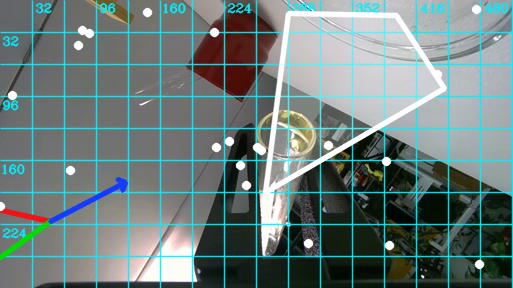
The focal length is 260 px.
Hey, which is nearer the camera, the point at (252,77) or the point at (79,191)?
the point at (252,77)
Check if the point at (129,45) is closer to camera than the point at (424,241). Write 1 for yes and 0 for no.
1
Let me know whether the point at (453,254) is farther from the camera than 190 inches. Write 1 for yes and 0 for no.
0
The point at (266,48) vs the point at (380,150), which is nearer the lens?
the point at (266,48)
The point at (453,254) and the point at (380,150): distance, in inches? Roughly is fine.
48 inches
